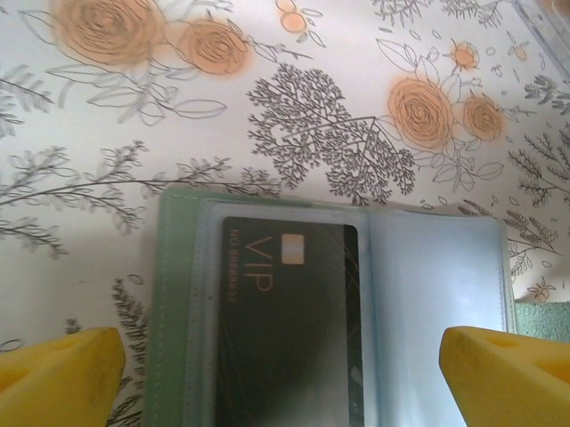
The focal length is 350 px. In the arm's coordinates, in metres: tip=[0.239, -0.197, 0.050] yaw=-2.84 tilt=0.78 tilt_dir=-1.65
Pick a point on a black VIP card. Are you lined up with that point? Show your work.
Black VIP card: at (289, 369)
Spot straight below the gripper: (267, 334)
Gap right in the picture ≈ 0.008 m
Gap up in the picture ≈ -0.012 m
Picture right, in the arm's axes = (cos(yaw), sin(yaw)) = (cos(-2.84), sin(-2.84)) = (-0.955, -0.297)
Picture up, in the arm's axes = (-sin(yaw), cos(yaw)) = (0.297, -0.955)
Move = gap right × picture right + gap up × picture up = 0.008 × (-0.955, -0.297) + (-0.012) × (0.297, -0.955) = (-0.011, 0.009) m
Goal = tip + move = (0.239, -0.197) + (-0.011, 0.009) = (0.228, -0.188) m
Length of the move = √((-0.011)² + 0.009²) = 0.014 m
Lined up (within 0.02 m)? 0.014 < 0.02, so yes
